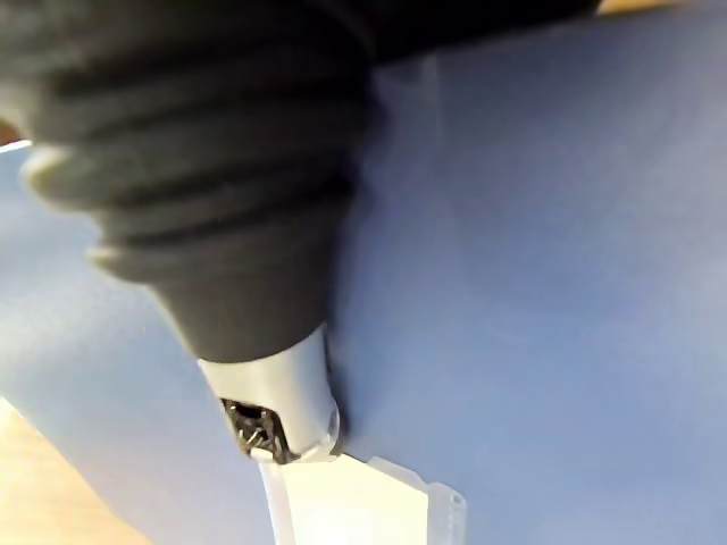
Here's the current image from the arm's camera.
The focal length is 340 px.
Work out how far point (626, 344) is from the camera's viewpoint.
It's about 0.054 meters away.

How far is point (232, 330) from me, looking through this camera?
0.072 meters.

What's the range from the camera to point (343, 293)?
Estimated at 0.075 meters.

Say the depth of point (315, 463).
Looks like 0.114 meters.

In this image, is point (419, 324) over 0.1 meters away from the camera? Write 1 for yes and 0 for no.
0

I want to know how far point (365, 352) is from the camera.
The camera is 0.081 meters from point (365, 352).

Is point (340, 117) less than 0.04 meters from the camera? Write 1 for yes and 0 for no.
0

